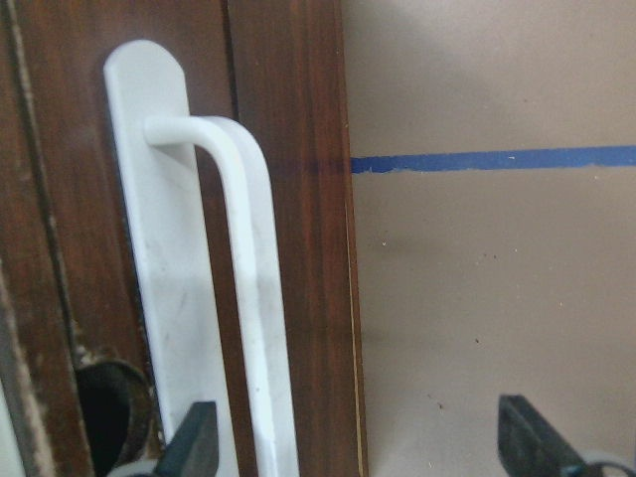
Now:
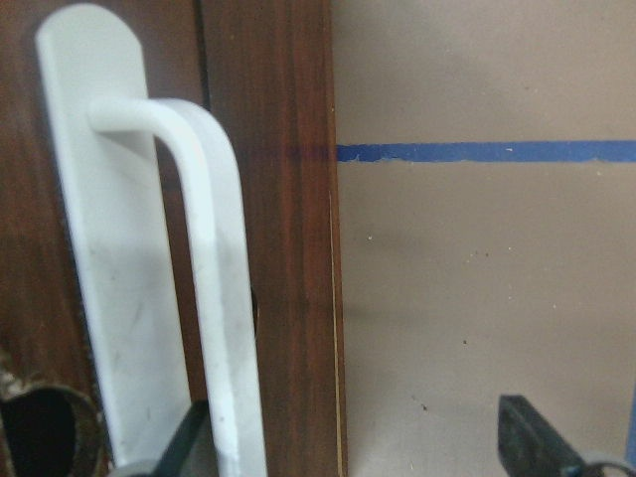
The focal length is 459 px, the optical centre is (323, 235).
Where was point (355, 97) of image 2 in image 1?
[367, 114]
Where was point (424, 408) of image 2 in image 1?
[440, 407]
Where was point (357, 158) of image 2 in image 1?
[370, 169]
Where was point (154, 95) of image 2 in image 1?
[195, 114]
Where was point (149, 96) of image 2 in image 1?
[192, 115]
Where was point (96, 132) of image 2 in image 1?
[150, 145]
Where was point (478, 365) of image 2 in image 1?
[490, 362]
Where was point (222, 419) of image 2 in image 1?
[258, 390]
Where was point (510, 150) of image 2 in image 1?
[512, 158]
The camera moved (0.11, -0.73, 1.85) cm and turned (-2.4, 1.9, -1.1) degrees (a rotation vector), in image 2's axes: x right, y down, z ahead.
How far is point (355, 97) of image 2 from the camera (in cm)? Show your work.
In image 1: (367, 114)
Lens distortion: small
With the camera's turn undone = (367, 114) rotated by (2.4, -1.9, 1.1) degrees = (355, 94)
Disparity in y = 94 - 97 = -3 px, too small to triangulate
Depth ~ 24.7 cm
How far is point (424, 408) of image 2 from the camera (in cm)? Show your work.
In image 1: (440, 407)
Lens distortion: small
With the camera's turn undone = (440, 407) rotated by (2.4, -1.9, 1.1) degrees = (419, 386)
Disparity in y = 386 - 408 = -22 px
Pixels from centre = 386 - 235 = 151 px
Depth = (focal length * move down - pixels from centre * move ahead) / disparity = (459 * (-0.73) - 151 * 1.85) / (-22) = (-335.07 - 279.35) / (-22) = -614.42 / (-22) = 27.9 cm
